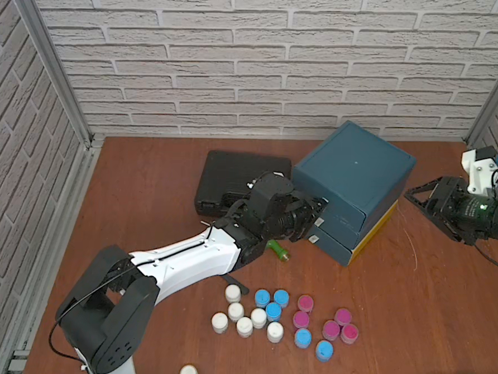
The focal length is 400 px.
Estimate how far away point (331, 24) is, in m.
0.99
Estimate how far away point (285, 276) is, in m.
0.96
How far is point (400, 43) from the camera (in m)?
1.02
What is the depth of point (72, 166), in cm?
120.9
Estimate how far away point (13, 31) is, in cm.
90.7
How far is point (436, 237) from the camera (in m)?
1.02
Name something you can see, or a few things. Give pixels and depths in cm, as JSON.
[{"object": "black plastic tool case", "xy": [216, 171], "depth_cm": 108.8}]
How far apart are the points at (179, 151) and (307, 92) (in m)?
0.41
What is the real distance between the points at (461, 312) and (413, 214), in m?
0.26
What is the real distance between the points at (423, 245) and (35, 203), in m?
0.97
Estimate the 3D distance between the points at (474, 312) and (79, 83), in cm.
115.0
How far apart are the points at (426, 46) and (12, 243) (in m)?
1.10
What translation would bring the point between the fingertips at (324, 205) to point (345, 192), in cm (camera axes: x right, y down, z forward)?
4.0, -2.9, -1.8
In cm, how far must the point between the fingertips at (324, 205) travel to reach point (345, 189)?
5.4
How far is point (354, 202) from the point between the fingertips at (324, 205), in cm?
6.8
